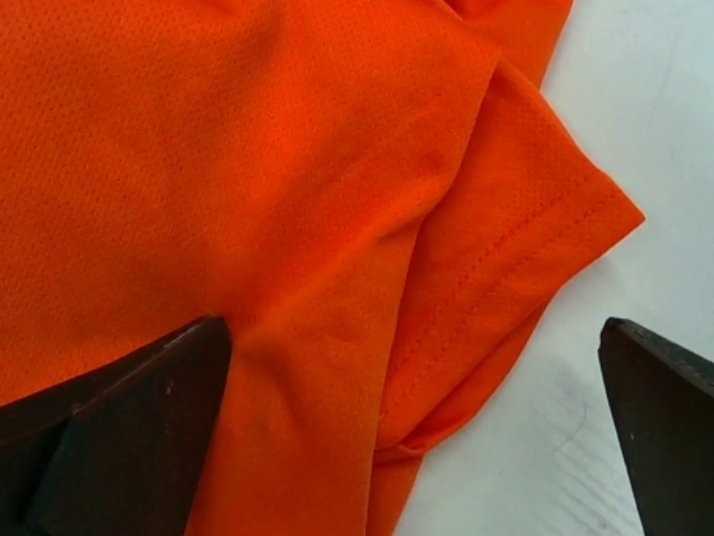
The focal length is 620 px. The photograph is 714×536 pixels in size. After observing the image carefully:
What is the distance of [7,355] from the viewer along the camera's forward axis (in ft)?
0.451

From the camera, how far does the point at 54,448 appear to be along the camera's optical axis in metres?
0.085

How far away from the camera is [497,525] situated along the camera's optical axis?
16.7cm

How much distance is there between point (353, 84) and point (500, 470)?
10.9 centimetres

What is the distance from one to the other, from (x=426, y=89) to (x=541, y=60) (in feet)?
0.163

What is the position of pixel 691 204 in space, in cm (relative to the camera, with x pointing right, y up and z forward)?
(10.2, 1.9, 18.0)

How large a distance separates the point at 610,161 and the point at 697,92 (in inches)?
1.51

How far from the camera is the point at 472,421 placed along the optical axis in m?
0.170

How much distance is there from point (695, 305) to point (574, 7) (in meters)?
0.099

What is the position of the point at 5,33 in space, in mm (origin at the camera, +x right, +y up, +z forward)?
(-70, 47, 128)

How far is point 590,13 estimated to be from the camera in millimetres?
186

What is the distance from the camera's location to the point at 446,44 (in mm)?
141

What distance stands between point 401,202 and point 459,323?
36 millimetres

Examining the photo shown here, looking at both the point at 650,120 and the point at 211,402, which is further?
the point at 650,120

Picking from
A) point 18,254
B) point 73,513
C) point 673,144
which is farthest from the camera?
point 673,144

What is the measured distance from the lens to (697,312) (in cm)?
17.6

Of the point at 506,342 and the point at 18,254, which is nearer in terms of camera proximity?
the point at 18,254

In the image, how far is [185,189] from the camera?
5.55 inches

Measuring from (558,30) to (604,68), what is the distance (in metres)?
0.022

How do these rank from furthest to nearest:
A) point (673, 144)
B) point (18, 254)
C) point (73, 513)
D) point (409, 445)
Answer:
point (673, 144), point (409, 445), point (18, 254), point (73, 513)

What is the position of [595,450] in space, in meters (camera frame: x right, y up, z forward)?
(0.067, -0.051, 0.171)

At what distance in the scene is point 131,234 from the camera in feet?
0.455

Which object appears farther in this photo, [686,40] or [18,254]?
[686,40]
